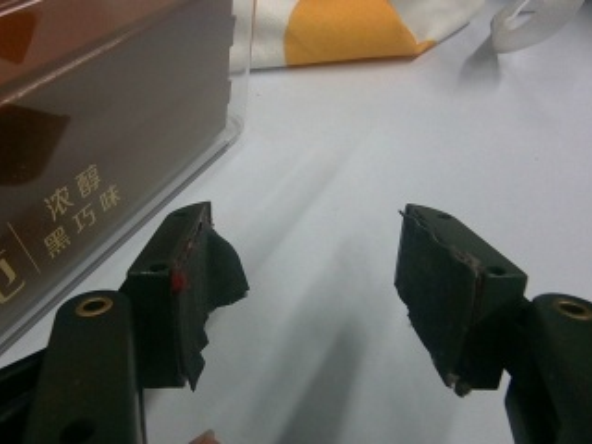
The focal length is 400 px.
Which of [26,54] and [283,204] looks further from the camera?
[283,204]

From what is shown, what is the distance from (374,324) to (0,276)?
0.103 meters

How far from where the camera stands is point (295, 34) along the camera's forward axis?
18.2cm

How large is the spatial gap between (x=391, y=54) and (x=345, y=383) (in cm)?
16.8

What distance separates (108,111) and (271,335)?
76mm

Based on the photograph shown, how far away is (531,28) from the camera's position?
0.661 ft

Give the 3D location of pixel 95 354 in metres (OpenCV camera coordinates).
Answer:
(-0.026, 0.017, 0.051)

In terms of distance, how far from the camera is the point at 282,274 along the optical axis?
0.132m

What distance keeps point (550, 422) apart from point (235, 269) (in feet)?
0.226

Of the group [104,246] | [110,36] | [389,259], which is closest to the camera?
[110,36]

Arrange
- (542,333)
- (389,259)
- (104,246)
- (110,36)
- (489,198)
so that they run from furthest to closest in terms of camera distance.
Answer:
(489,198) → (389,259) → (104,246) → (110,36) → (542,333)

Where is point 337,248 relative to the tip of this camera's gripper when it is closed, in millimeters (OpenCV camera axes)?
(12, 7, 31)

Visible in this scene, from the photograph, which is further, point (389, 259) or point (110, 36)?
point (389, 259)

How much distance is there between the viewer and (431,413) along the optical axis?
0.115 metres

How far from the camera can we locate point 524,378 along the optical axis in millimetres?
69

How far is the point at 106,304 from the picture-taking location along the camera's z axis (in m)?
0.061

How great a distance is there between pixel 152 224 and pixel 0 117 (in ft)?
0.214

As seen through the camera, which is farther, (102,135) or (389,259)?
(389,259)

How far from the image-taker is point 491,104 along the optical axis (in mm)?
214

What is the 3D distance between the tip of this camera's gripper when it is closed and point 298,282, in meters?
0.027

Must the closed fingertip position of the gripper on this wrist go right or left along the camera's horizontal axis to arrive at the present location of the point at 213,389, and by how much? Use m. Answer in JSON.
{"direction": "left", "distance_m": 0.025}

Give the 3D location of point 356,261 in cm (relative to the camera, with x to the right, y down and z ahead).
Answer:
(2.1, 1.4, 14.1)

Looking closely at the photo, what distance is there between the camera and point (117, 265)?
0.122 metres

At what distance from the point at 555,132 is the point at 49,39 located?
0.733 ft

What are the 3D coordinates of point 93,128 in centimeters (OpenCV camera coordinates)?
(-4.8, -2.2, 9.3)

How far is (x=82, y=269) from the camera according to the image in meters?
0.116

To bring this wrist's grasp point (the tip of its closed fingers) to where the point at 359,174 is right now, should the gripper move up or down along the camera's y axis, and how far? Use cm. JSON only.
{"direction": "up", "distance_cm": 2.1}
